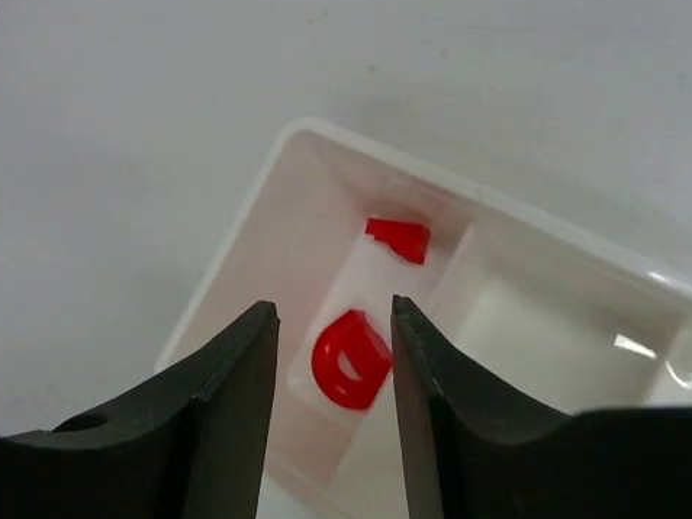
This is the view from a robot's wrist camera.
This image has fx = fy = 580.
[INFO] the curved red lego at <354, 358> depth estimate: 29 cm
[INFO] the spot at pixel <569, 284> observed depth: 25 cm
[INFO] the spot at pixel <639, 223> z distance from camera: 27 cm
[INFO] depth at the spot at pixel <266, 67>: 38 cm
[INFO] depth of the spot at pixel <454, 86>: 32 cm
[INFO] the spot at pixel <508, 218> depth: 21 cm
[INFO] est. distance the curved red lego at <354, 358> to the spot at pixel <491, 152>: 13 cm
[INFO] Distance (the spot at pixel <266, 67>, the spot at pixel <508, 218>): 24 cm
